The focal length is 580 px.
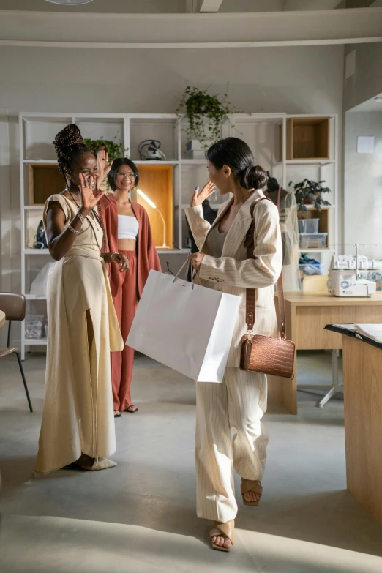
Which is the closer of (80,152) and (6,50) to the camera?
(80,152)

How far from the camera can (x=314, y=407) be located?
14.0 ft

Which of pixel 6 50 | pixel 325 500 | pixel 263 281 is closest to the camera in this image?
pixel 263 281

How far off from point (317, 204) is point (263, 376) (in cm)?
414

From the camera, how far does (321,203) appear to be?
20.4ft

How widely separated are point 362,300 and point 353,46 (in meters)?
3.76

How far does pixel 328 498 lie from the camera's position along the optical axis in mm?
2668

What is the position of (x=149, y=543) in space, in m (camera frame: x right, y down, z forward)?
(-0.16, 1.01, 2.26)

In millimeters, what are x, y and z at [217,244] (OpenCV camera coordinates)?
(109, -171, 2359)

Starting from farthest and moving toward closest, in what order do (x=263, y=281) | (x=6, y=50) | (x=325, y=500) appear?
(x=6, y=50), (x=325, y=500), (x=263, y=281)

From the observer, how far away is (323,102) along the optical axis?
6707 mm

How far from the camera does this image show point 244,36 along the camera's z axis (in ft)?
17.8

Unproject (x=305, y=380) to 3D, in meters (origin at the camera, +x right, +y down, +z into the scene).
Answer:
(1.02, 0.84, 5.14)

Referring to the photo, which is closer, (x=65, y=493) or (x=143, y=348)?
(x=143, y=348)

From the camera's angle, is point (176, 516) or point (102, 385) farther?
point (102, 385)

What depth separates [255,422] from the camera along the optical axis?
89.9 inches

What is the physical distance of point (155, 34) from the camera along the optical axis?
17.7 ft

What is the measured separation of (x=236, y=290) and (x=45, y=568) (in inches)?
48.7

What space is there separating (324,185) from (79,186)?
440cm

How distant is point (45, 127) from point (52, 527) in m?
5.02

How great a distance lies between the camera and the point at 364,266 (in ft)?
13.5

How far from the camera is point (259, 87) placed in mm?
6645

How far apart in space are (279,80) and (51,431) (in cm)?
517
